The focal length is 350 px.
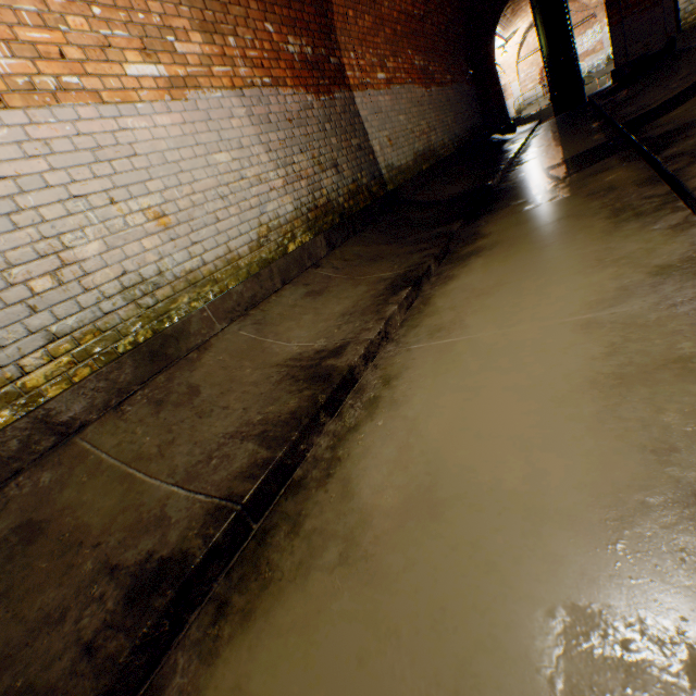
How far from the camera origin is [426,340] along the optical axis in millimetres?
2096

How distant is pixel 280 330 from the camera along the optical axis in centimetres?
283

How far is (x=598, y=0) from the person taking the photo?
19.5 m

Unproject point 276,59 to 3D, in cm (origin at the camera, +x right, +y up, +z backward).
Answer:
(-85, 343, -413)

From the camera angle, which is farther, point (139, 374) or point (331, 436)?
point (139, 374)

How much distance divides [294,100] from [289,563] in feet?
16.2

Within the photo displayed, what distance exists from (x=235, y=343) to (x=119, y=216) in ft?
4.01

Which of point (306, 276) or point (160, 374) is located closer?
point (160, 374)

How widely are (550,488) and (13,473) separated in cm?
250

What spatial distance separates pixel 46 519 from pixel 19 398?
780mm

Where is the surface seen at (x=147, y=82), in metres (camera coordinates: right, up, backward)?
(-1.64, 2.17, -2.84)

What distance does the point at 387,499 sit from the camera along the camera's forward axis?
1.20m

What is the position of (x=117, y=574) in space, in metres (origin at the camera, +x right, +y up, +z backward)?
(-0.85, -0.84, -1.28)

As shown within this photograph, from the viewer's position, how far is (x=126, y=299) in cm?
249

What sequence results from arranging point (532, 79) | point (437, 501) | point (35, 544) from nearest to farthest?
point (437, 501) < point (35, 544) < point (532, 79)

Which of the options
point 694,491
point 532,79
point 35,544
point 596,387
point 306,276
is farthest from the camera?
point 532,79

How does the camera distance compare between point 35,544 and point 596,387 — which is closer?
point 596,387

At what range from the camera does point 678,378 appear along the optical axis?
1.08 meters

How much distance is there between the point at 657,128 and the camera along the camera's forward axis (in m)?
3.45

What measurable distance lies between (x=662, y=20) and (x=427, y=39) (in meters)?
7.46

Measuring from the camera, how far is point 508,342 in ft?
5.52

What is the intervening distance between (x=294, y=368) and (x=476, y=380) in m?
1.18

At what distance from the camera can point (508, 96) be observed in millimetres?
23844
